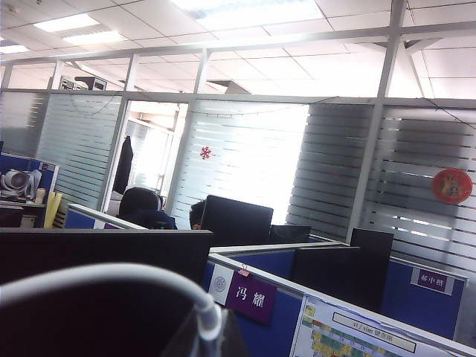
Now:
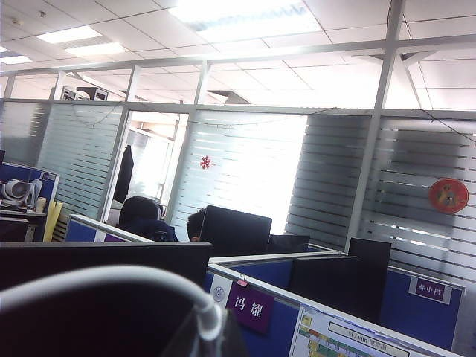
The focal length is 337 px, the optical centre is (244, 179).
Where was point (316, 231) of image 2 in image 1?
[317, 222]
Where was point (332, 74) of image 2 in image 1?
[334, 62]
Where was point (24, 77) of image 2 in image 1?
[22, 67]
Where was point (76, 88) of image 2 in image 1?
[75, 78]
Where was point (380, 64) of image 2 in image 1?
[383, 52]
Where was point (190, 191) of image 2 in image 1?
[190, 182]
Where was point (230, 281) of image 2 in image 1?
[232, 271]
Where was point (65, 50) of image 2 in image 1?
[62, 39]
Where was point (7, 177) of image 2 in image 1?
[6, 167]
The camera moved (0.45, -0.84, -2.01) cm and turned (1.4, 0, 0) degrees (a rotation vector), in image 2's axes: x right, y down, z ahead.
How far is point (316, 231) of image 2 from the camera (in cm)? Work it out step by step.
Same point in image 1: (317, 222)
Lens distortion: small
Without the rotation = (317, 222) rotated by (-1.4, 0, 0) degrees = (317, 230)
Disparity in x = 317 − 316 = 1 px, too small to triangulate
Depth by eye ≈ 195.6 cm
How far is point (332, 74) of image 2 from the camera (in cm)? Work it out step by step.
Same point in image 1: (334, 62)
Lens distortion: small
Without the rotation = (334, 62) rotated by (-1.4, 0, 0) degrees = (333, 71)
Disparity in y = 71 − 74 = -3 px, too small to triangulate
Depth by eye ≈ 287.2 cm
